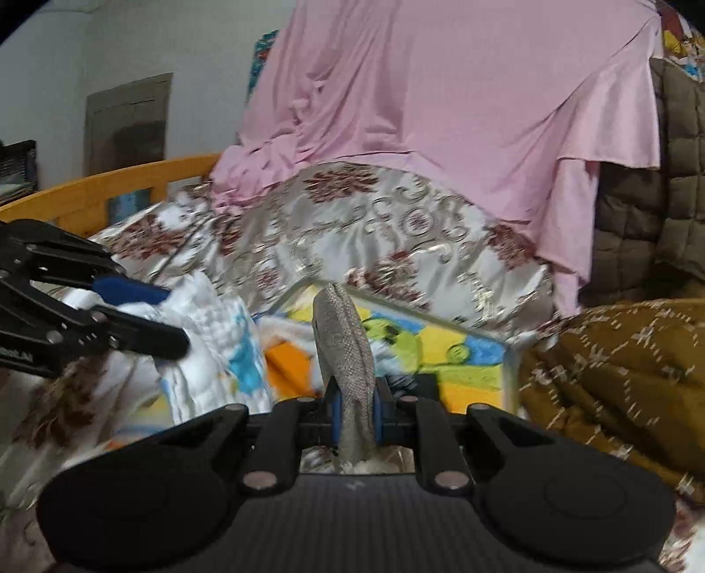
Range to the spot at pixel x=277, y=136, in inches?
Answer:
Its depth is about 36.3 in.
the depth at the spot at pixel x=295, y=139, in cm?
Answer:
87.2 cm.
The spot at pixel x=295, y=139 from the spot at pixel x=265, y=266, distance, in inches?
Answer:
Approximately 21.9 in.
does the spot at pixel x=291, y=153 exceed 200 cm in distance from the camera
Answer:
no
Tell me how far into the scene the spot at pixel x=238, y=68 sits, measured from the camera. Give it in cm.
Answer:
It's about 96.7 cm away.
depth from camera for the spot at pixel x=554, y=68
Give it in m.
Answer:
0.629 m.
